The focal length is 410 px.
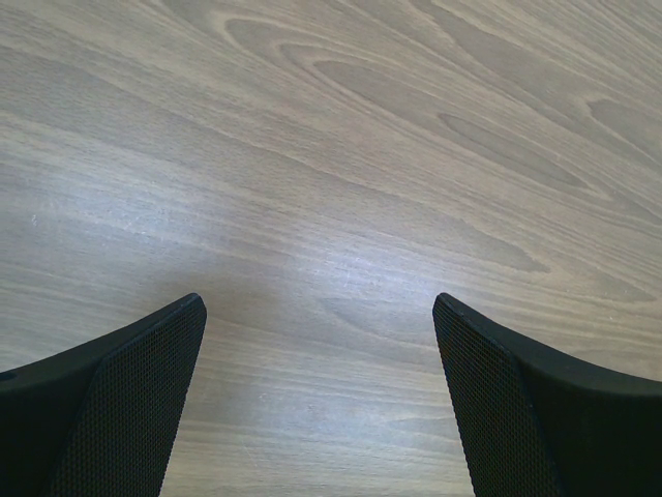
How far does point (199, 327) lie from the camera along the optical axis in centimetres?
14.4

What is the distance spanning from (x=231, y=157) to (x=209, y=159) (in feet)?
0.041

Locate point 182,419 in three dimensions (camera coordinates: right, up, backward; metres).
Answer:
(-0.083, -0.091, -0.221)

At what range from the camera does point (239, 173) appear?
23.7cm

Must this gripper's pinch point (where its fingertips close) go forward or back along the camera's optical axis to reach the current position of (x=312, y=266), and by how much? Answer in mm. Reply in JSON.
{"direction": "forward", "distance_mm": 102}

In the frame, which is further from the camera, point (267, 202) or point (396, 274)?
point (396, 274)

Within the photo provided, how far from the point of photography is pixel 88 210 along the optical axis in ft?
0.685

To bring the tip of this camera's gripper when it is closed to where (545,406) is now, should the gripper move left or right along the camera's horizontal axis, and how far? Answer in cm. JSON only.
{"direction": "right", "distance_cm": 4.4}

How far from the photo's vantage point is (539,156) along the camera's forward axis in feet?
1.056

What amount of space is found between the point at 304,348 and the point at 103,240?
0.127 meters

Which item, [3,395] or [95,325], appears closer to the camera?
[3,395]

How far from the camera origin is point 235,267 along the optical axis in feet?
0.769

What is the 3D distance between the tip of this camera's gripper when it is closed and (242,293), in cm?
9.8

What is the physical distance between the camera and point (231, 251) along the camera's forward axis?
0.234 meters

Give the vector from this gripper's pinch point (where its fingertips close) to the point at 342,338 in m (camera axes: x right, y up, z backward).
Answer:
(0.012, -0.035, -0.107)

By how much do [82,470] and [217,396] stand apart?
15.5 centimetres

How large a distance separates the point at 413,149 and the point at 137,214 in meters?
0.180

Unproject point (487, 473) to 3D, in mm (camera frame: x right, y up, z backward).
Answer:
(38, -55, -100)

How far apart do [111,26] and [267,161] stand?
10.8cm

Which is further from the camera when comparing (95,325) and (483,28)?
(483,28)

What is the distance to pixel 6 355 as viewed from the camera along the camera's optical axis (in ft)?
0.637

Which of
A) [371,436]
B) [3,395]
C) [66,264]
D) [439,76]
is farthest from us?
[439,76]

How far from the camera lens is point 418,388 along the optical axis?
0.901 ft

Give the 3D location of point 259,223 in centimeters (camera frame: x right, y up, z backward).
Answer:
(-4.4, 1.8, -24.0)

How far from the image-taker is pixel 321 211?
0.834ft

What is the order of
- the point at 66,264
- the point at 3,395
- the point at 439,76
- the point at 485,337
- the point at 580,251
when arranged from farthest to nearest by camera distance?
the point at 580,251
the point at 439,76
the point at 66,264
the point at 485,337
the point at 3,395

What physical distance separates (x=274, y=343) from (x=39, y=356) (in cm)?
11.9
